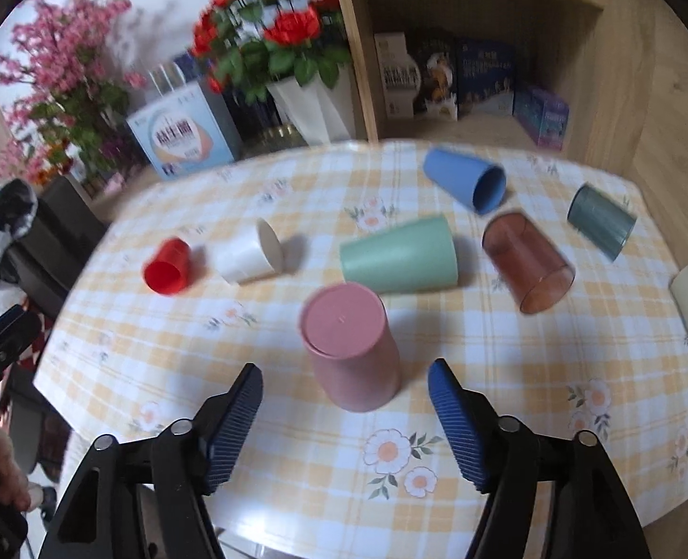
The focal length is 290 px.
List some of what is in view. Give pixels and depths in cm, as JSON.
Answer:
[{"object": "pink cup", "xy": [350, 346], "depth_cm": 16.3}, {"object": "checked table", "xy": [513, 407], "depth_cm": 20.6}]

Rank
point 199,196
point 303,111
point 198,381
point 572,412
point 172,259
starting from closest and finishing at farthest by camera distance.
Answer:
point 572,412 < point 198,381 < point 172,259 < point 303,111 < point 199,196

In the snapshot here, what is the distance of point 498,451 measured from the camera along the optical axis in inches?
2.39

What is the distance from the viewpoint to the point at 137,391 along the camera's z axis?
0.28 metres

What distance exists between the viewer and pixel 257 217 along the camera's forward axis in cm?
43.0

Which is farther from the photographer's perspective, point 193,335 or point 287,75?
point 287,75

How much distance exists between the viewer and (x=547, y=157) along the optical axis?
1.354 ft

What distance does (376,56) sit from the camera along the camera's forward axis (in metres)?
0.48

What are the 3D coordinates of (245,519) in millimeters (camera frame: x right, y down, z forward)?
(-88, 209, 182)

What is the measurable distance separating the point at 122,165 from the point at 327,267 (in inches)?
42.87

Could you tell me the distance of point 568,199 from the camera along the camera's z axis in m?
0.35

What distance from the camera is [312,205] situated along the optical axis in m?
0.42

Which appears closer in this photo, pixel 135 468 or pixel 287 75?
pixel 135 468

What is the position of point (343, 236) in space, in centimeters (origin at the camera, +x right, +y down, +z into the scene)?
(-0.1, -5.3, 36.6)

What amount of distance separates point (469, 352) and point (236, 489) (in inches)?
9.82

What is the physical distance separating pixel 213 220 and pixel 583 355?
21.58 inches

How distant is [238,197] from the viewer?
480 mm

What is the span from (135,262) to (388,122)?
0.62 meters
